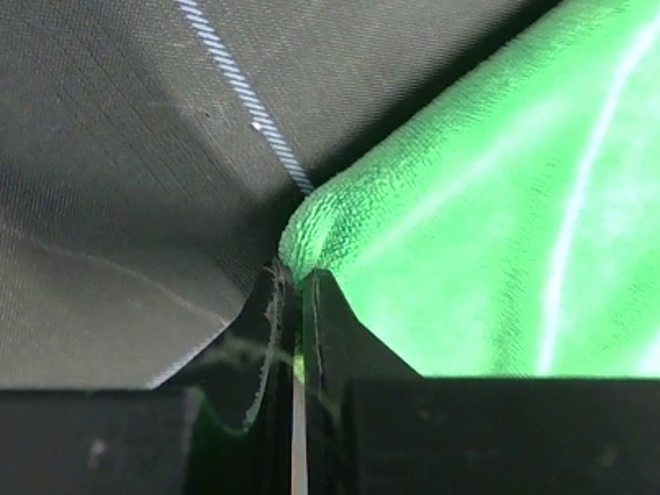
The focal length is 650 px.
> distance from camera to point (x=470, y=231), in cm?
Approx. 17.5 centimetres
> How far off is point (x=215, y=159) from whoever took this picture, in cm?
Approx. 14.3 centimetres
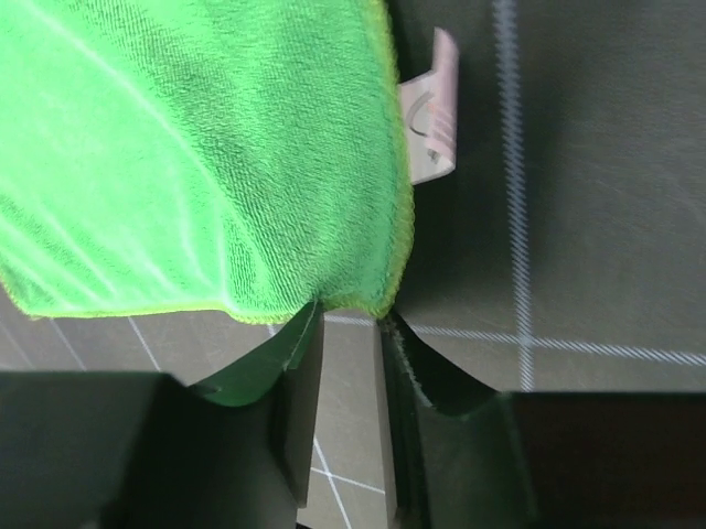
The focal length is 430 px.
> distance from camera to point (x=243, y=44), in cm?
Approx. 12.0 centimetres
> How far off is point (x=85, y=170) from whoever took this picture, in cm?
Approx. 18.6 centimetres
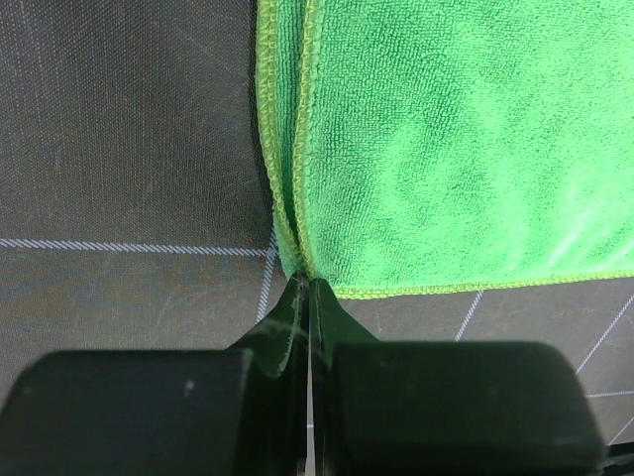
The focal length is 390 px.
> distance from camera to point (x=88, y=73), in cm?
Approx. 10.4 centimetres
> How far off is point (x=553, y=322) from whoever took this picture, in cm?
Approx. 21.5 centimetres
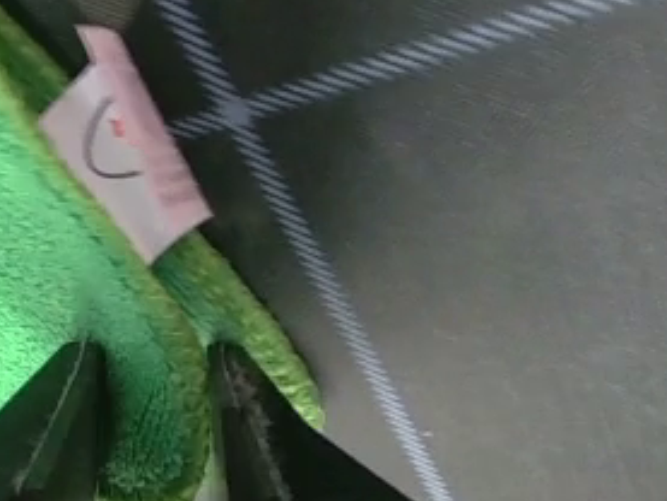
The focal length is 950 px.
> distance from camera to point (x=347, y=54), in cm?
Approx. 11.2 centimetres
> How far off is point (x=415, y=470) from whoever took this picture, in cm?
Approx. 16.3 centimetres
